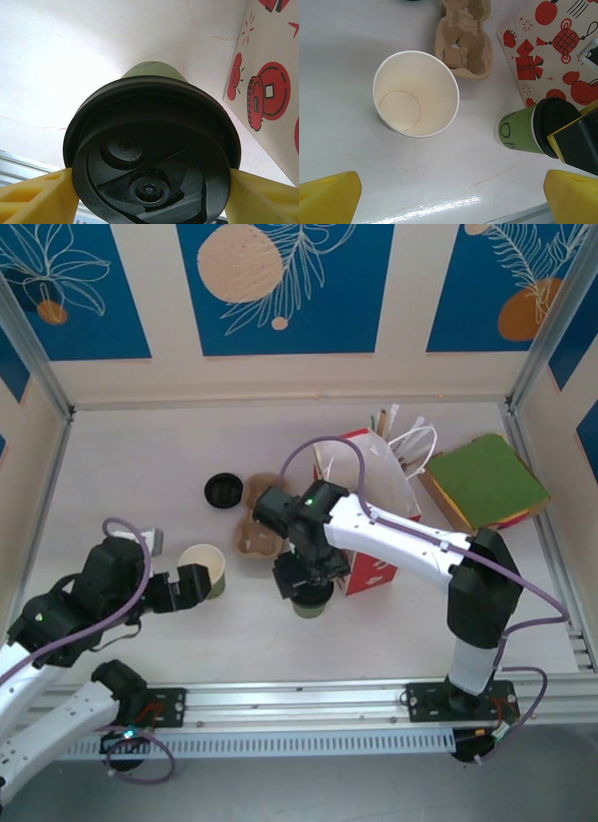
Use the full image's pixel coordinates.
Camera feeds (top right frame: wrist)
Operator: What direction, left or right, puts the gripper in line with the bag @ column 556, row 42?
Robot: right
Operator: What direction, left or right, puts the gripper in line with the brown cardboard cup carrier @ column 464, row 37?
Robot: right
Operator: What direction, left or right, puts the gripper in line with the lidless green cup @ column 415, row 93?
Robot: left
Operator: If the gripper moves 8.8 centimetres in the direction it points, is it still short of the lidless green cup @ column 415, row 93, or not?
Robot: yes
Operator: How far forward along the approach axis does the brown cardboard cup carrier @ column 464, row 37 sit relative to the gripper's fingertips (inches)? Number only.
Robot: 11.0
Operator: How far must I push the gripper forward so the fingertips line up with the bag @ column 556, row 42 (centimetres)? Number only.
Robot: 24.1
